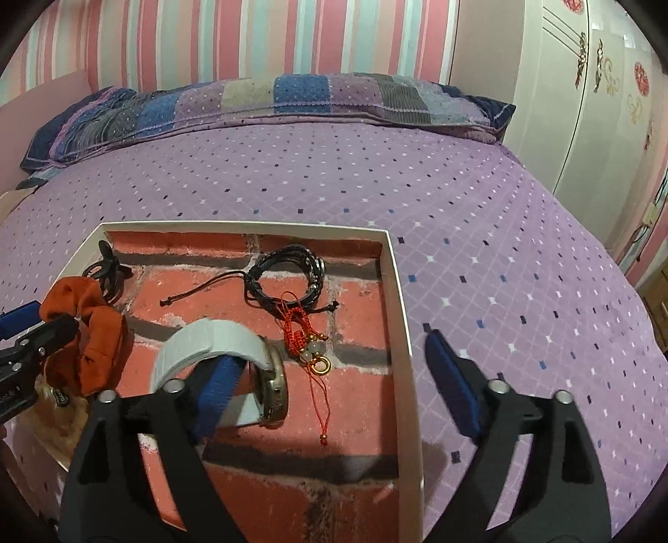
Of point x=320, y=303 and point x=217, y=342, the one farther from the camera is point x=320, y=303.
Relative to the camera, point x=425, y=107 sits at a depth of 693 mm.
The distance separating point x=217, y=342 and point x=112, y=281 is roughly 181 mm.
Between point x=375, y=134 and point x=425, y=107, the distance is 297 mm.
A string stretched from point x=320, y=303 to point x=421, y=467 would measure 138 mm.
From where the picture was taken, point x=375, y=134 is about 582 mm away.
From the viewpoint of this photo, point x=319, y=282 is 193 mm away.
